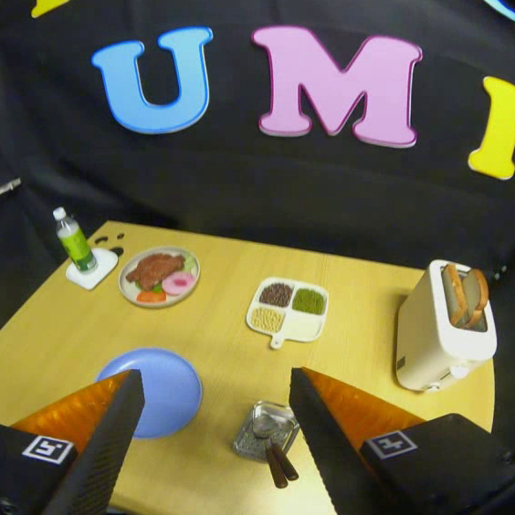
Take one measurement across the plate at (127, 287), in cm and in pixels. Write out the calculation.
Real size: about 20.1 cm
Edge pixels: (121, 290), (198, 265)
Size in pixels = sqrt((198 - 121)^2 + (290 - 265)^2) = 81 px
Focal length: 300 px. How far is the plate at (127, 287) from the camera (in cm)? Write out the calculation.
Depth = focal length * real size / size in pixels = 300 * 20.1 / 81 = 74.4 cm
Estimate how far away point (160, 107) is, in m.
0.614
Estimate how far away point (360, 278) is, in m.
0.669
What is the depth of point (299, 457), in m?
0.343
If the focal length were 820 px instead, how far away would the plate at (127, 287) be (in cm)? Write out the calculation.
Depth = focal length * real size / size in pixels = 820 * 20.1 / 81 = 203.5 cm
